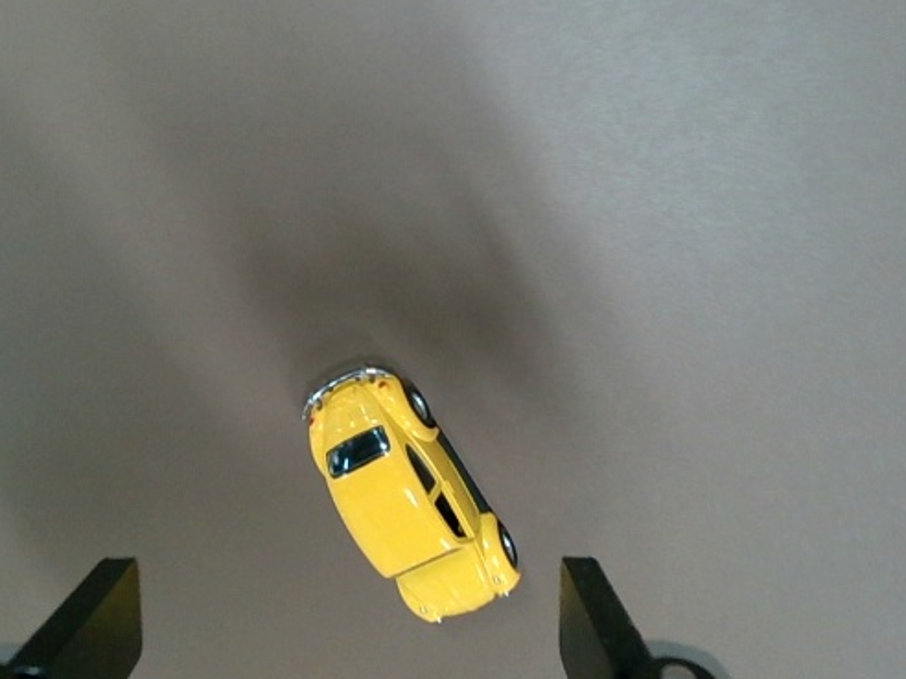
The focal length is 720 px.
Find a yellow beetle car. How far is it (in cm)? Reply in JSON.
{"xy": [411, 503], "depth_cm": 25.7}
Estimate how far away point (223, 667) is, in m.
0.331
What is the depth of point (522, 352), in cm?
27.3
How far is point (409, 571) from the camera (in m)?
0.270
